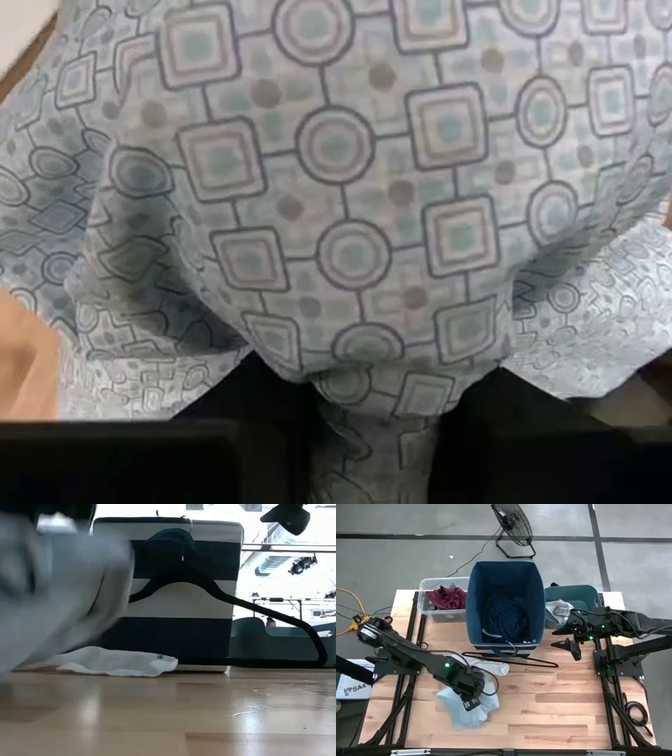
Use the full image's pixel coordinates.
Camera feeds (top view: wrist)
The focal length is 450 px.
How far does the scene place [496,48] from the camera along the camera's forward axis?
5.3cm

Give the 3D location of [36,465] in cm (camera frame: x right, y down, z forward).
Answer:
(-2.3, 1.7, 3.4)

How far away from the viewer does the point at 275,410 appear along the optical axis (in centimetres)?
6.0

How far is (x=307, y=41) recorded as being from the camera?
0.05m

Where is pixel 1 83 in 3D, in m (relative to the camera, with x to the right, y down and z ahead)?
(-0.125, -0.063, 0.162)

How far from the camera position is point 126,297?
0.07 meters

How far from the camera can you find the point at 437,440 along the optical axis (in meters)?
0.07

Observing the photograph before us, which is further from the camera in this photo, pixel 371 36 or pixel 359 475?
pixel 359 475

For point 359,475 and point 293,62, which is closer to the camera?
point 293,62

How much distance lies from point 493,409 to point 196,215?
48mm

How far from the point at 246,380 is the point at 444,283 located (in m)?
0.03

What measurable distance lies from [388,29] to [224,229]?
0.03m

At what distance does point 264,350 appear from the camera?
0.06 meters

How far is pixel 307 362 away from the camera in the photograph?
0.06 metres

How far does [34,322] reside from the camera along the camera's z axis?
0.629 feet
